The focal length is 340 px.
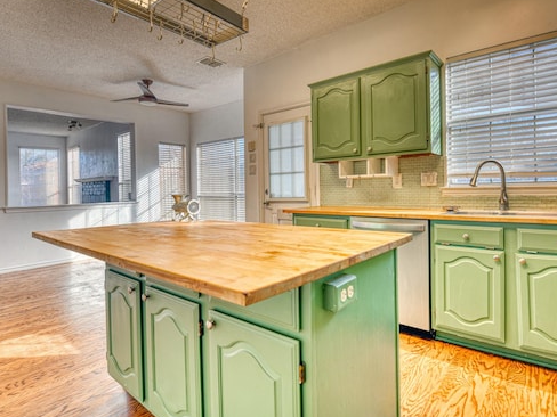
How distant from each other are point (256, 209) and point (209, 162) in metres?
2.61

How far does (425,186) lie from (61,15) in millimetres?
3687

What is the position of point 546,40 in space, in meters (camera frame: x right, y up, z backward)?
(1.97, 1.24, -2.37)

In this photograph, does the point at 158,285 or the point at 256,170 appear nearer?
the point at 158,285

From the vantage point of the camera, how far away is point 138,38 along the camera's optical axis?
3.61 m

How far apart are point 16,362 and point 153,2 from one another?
2.42 metres

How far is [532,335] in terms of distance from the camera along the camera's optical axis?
1.96 m

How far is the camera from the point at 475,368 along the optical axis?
2.03m

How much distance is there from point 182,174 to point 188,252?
6.16 metres

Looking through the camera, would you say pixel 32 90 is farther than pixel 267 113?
Yes

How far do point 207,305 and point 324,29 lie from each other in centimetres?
332

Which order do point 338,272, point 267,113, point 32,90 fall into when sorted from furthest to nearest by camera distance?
point 32,90 → point 267,113 → point 338,272

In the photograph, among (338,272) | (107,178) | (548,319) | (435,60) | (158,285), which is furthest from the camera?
(107,178)

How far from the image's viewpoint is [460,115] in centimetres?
280

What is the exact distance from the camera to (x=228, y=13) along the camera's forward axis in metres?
1.65

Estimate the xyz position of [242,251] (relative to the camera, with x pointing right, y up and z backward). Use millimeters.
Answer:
(-125, -150, -1200)

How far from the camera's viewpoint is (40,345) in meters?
2.58

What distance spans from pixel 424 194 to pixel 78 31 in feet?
12.4

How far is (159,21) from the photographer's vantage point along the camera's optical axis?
5.44 ft

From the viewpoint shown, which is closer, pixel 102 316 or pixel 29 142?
pixel 102 316

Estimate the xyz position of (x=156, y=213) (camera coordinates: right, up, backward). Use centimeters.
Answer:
(-239, -10, -678)

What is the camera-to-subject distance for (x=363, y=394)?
1159 mm

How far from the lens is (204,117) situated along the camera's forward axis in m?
6.77
